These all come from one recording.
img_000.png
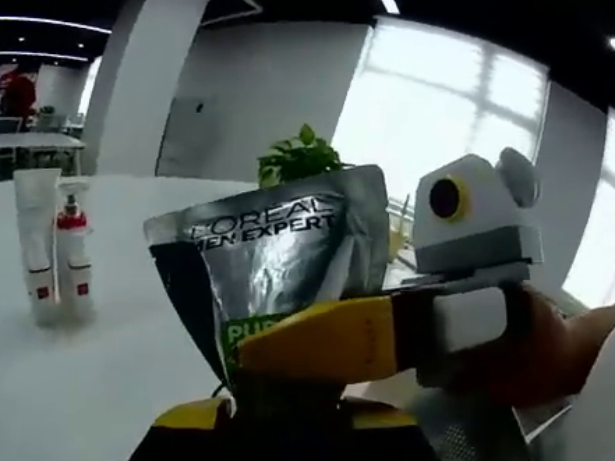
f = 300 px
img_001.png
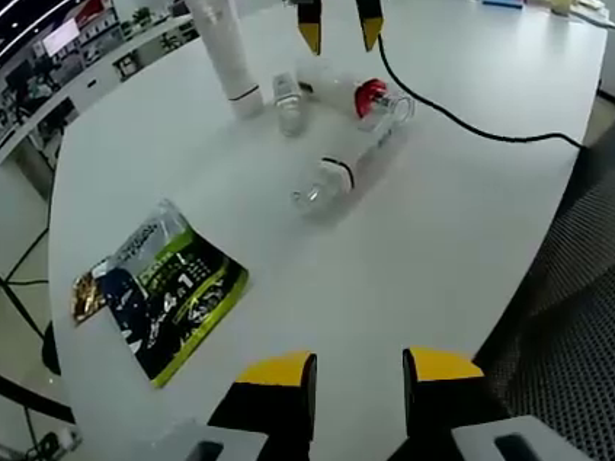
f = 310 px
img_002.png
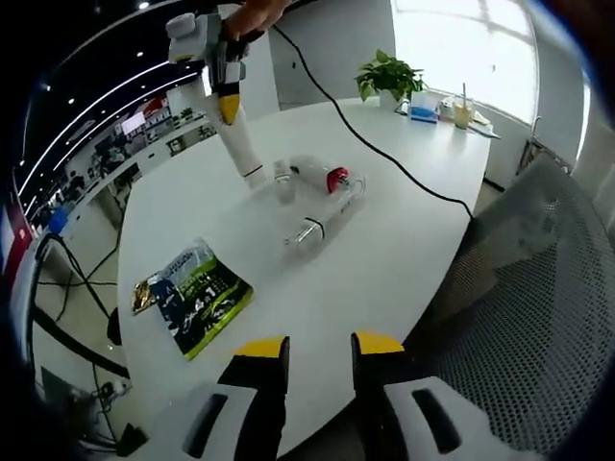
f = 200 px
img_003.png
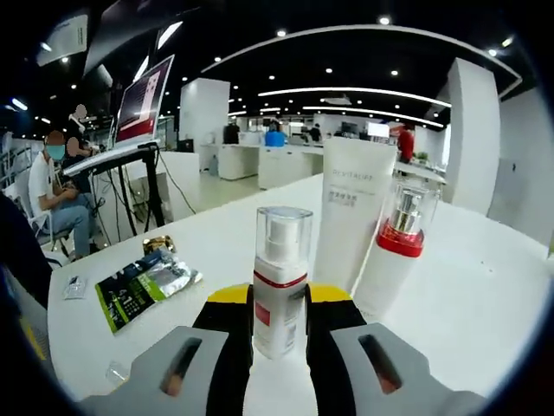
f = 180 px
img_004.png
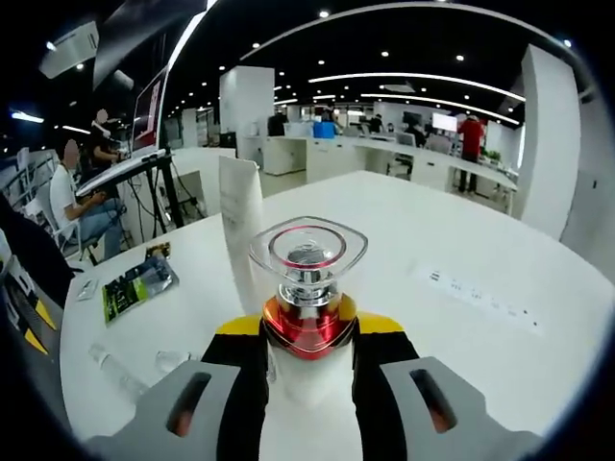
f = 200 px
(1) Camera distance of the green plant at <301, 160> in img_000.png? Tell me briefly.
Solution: About 1.11 m from the camera.
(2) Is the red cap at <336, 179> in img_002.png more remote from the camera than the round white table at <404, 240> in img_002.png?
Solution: Yes.
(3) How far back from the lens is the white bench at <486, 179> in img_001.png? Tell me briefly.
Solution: Somewhere near 0.22 m.
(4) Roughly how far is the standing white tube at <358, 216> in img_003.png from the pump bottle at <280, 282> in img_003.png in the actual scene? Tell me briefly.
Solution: Approximately 0.08 m.
